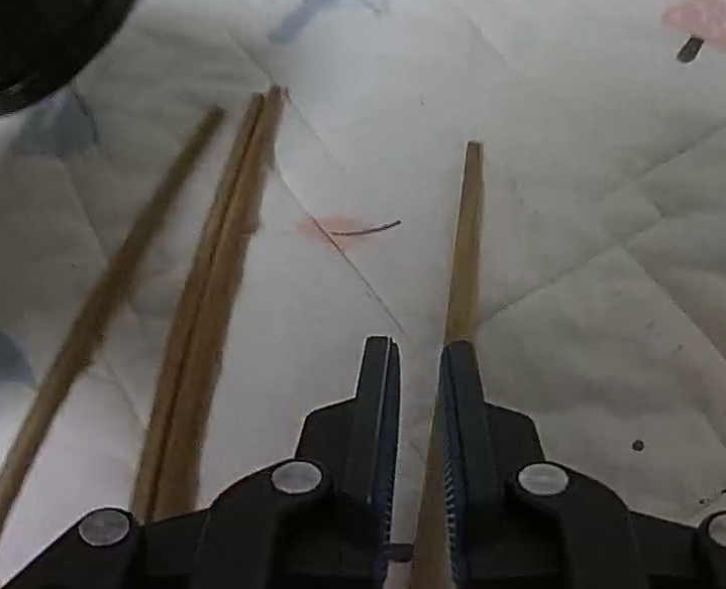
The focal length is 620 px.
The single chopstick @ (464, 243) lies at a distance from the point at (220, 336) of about 7.5 centimeters.
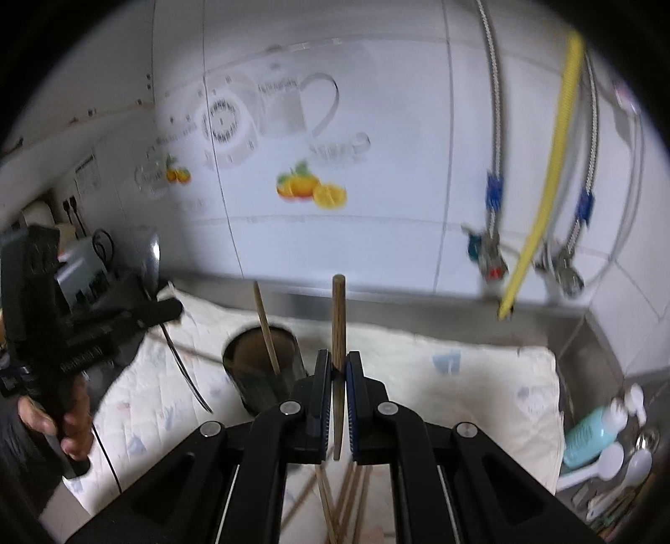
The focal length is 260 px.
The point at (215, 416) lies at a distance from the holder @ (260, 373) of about 15.6 centimeters.
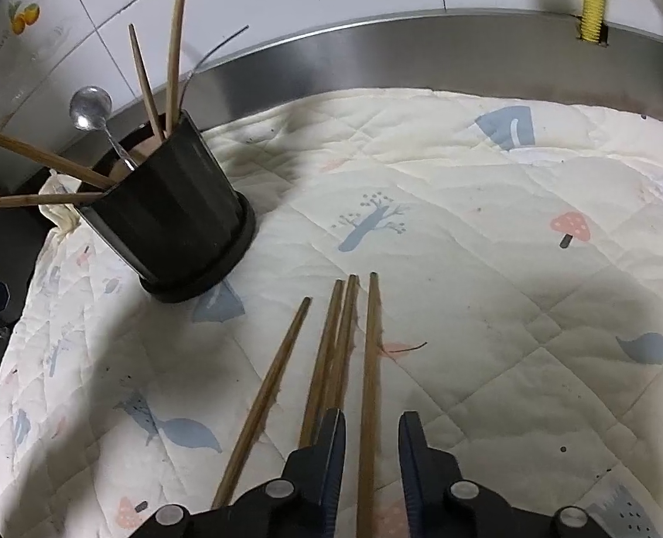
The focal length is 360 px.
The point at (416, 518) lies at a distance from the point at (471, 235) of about 18.4 centimeters.
